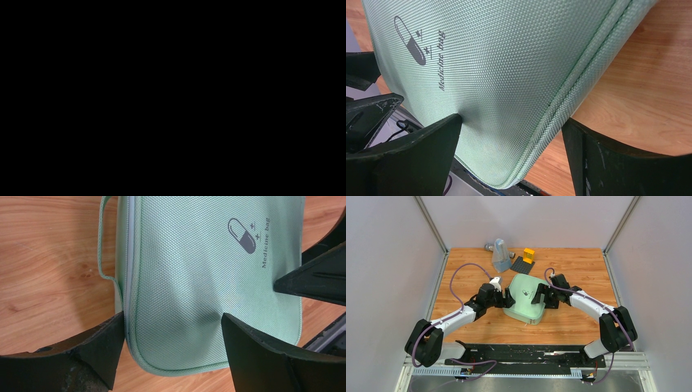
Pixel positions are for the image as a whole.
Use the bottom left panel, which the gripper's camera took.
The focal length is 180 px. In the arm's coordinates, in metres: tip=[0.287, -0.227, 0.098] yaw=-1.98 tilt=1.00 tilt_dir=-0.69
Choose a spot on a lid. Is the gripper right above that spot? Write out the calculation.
Lid: pixel (196, 269)
Where the gripper would land: (174, 316)
Offset right in the picture ≈ 0.012 m
Offset up in the picture ≈ 0.039 m
Picture right, in the arm's axes = (cos(yaw), sin(yaw)) = (cos(-1.98), sin(-1.98)) = (-0.398, -0.917)
Picture up, in the arm's axes = (-sin(yaw), cos(yaw)) = (0.917, -0.398)
Move = offset right × picture right + offset up × picture up = 0.012 × (-0.398, -0.917) + 0.039 × (0.917, -0.398) = (0.031, -0.027) m
New position = tip + move = (0.287, -0.227) + (0.031, -0.027) = (0.318, -0.254) m
Length of the move = √(0.031² + (-0.027)²) = 0.041 m
Lined up (within 0.02 m)? 0.041 ≥ 0.02, so no
